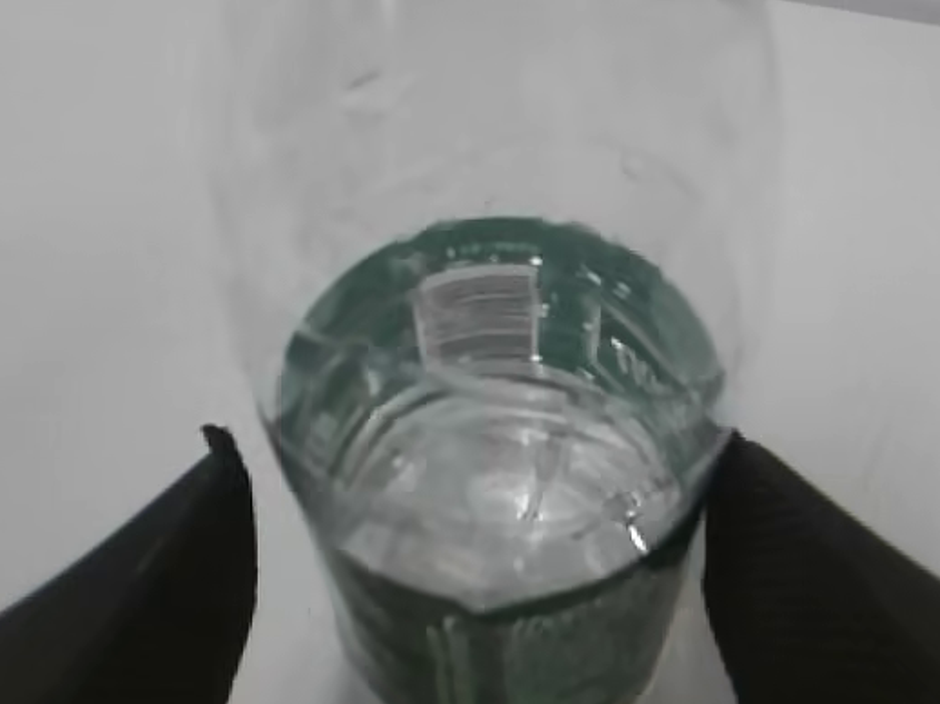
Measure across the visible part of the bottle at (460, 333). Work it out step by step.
Actual size ~ 13.2 cm
Edge pixels: (238, 333), (750, 333)
Size in pixels = 750 - 238 = 512 px
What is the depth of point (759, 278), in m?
0.240
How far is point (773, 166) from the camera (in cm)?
27.6
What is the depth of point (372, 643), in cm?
11.2
